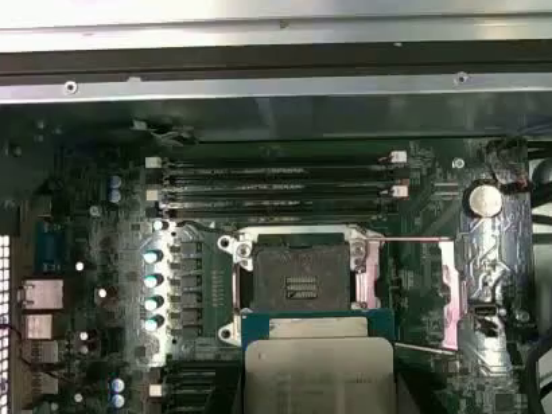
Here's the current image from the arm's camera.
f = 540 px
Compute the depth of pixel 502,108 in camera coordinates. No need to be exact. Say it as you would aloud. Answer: Twenty-five centimetres
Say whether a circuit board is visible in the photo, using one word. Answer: Yes
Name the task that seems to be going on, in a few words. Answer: Installing or removing a CPU
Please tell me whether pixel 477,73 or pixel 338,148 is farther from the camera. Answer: Pixel 338,148
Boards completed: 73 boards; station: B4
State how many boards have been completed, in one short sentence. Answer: 73 boards have been completed.
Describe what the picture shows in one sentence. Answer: A metal-topped processor is seen from above in front of an open socket on a green motherboard inside a metal case, with memory slots nearby.
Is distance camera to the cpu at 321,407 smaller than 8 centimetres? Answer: No
